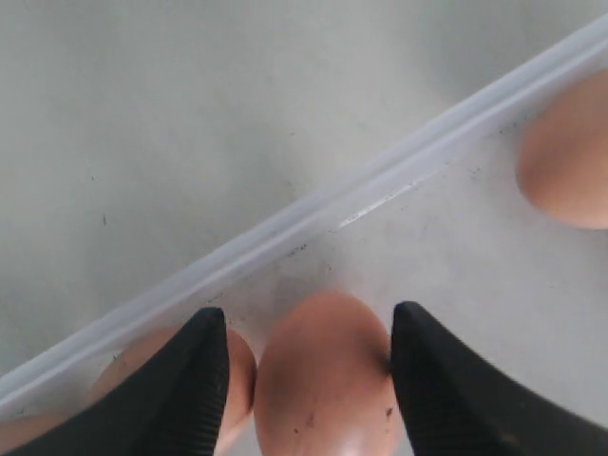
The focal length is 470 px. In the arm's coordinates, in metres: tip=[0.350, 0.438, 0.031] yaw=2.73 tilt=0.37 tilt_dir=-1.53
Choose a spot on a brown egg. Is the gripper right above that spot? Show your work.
Brown egg: at (562, 166)
Spot straight below the gripper: (311, 334)
Offset right in the image ≈ 0.064 m
Offset up in the image ≈ 0.046 m
Image right, in the arm's axes = (cos(yaw), sin(yaw)) = (cos(2.73), sin(2.73)) = (-0.916, 0.400)
Image up, in the arm's axes = (-sin(yaw), cos(yaw)) = (-0.400, -0.916)
Move = offset right × image right + offset up × image up = 0.064 × (-0.916, 0.400) + 0.046 × (-0.400, -0.916) = (-0.077, -0.017) m
Target = tip + move = (0.350, 0.438) + (-0.077, -0.017) = (0.273, 0.421) m
Length of the move = √((-0.077)² + (-0.017)²) = 0.079 m
Lined up (within 0.02 m)? 0.079 ≥ 0.02, so no
